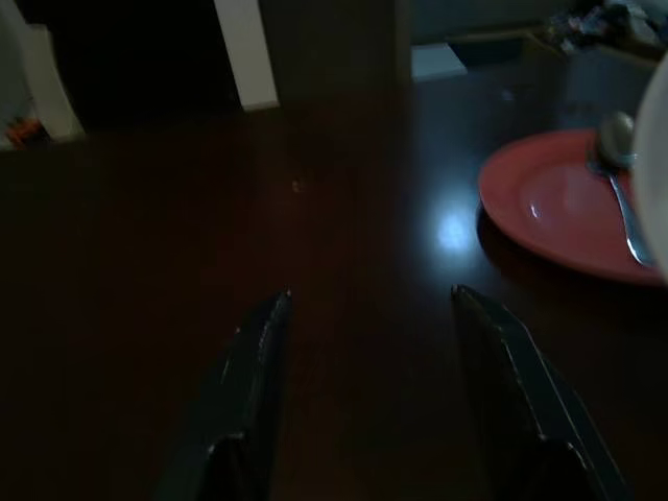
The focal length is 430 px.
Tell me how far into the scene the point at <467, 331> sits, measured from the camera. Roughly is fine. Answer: About 10 cm.
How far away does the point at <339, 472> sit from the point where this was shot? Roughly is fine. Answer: About 19 cm.
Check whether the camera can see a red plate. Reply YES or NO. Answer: YES.
